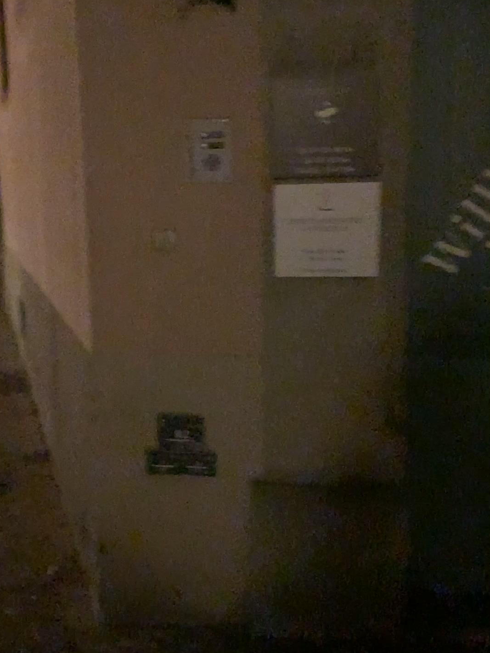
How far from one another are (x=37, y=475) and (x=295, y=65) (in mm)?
2455

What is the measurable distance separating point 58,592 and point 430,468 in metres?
1.37

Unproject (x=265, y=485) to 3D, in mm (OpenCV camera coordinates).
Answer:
(62, 492, 2290)

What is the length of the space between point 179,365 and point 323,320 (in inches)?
18.5

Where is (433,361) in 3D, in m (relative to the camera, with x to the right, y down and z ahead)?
(0.61, 0.11, 2.39)

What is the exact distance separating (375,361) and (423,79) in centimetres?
87

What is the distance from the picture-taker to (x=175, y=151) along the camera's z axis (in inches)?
85.7

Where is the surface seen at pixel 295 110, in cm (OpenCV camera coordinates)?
(15, -62, 211)

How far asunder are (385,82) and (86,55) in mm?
874

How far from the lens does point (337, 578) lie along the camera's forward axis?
2305 mm

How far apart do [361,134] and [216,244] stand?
20.7 inches

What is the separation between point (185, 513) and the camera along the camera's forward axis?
238 centimetres

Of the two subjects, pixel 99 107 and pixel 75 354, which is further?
pixel 75 354

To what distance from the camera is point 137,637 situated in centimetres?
236

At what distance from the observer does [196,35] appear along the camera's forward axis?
6.91 feet

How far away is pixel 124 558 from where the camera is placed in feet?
7.97

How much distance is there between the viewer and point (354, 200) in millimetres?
2134

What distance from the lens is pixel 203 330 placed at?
7.43 feet

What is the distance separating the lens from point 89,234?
2243mm

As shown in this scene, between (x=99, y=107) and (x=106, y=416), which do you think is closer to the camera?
(x=99, y=107)
